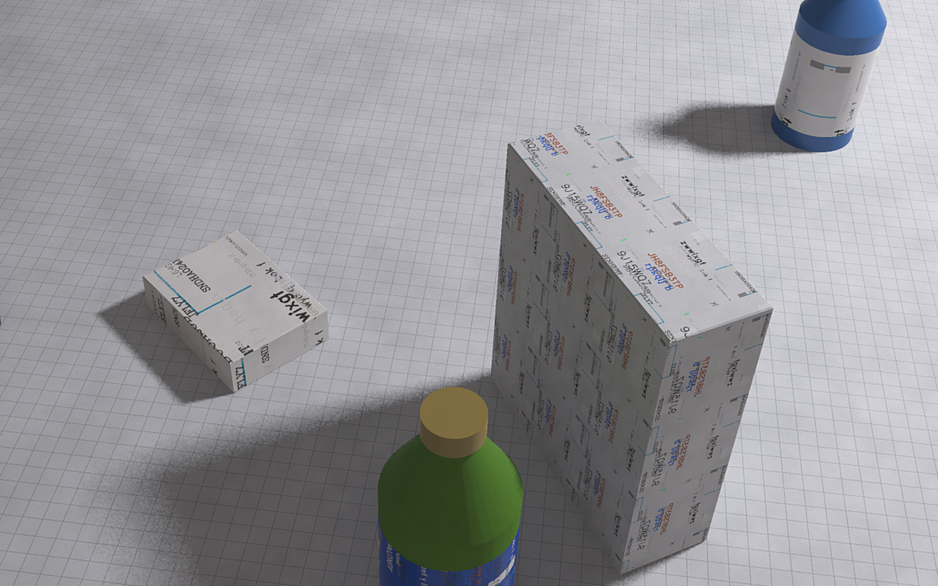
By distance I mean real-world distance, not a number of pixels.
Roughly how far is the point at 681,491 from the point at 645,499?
2.4 centimetres

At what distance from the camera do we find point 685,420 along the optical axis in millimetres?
607

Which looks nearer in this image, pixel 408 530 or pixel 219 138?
pixel 408 530

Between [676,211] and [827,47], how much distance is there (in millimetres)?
367

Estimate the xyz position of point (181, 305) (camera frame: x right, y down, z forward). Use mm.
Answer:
(-186, 8, 789)

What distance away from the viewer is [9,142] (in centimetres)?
95.2

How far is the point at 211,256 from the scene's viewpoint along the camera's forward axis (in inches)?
32.43

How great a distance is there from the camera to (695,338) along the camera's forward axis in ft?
1.846

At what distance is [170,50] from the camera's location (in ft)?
3.457

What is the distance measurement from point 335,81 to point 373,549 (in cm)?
47.1

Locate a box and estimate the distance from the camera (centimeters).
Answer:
[236,310], 78.7 centimeters

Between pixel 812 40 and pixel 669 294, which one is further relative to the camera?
pixel 812 40

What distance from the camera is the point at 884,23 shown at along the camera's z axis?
0.923m

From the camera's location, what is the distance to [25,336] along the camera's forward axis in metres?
0.801

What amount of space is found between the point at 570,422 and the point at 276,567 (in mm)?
183

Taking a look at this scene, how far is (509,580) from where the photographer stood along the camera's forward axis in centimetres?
59.7

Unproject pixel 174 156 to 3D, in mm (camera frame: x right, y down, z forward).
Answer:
(-228, -106, 947)

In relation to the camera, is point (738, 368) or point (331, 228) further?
point (331, 228)
